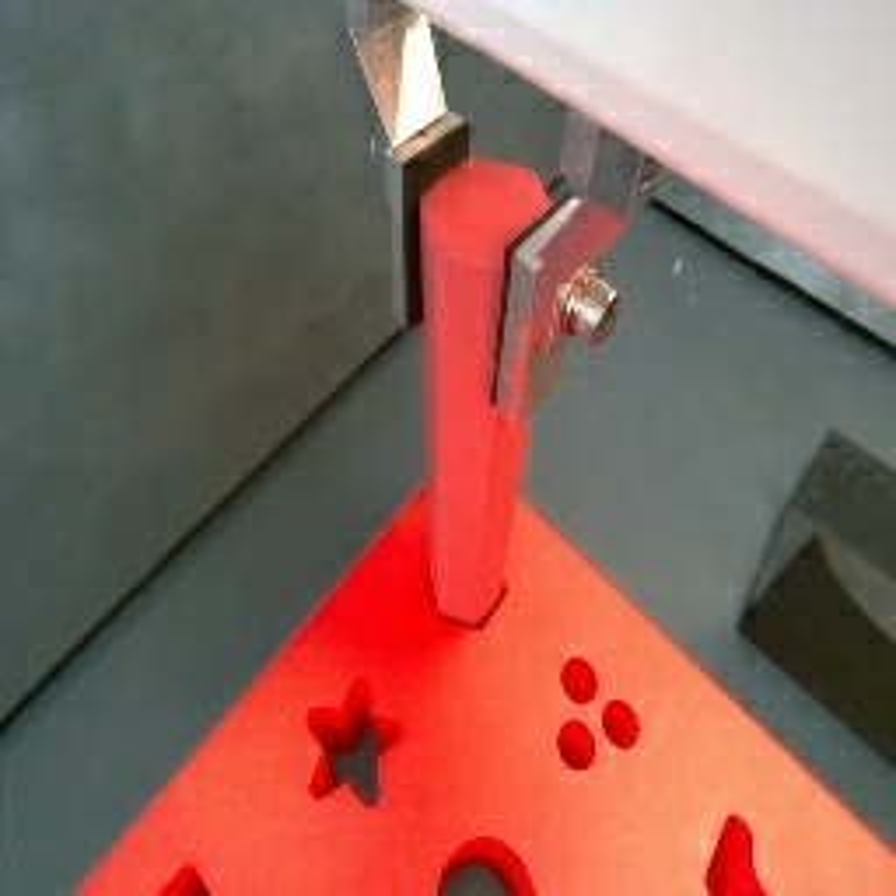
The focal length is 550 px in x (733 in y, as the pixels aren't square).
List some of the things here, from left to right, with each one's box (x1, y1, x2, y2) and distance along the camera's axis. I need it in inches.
1. red board with holes: [80, 497, 896, 896], 8.9 in
2. black block: [738, 434, 896, 766], 9.8 in

